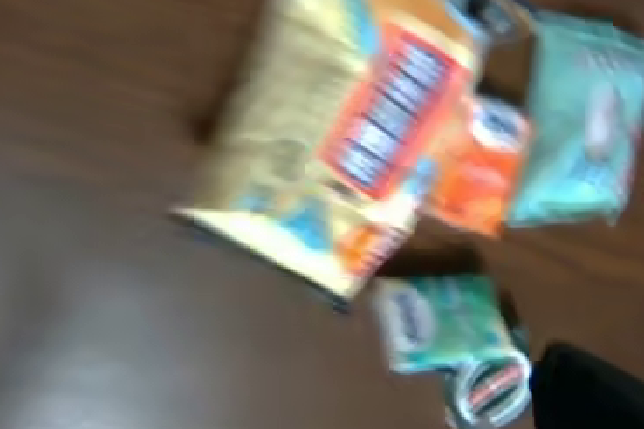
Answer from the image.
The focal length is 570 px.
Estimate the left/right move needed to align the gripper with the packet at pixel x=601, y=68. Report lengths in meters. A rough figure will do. 0.20 to the right
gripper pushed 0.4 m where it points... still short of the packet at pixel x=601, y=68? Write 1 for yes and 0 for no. 0
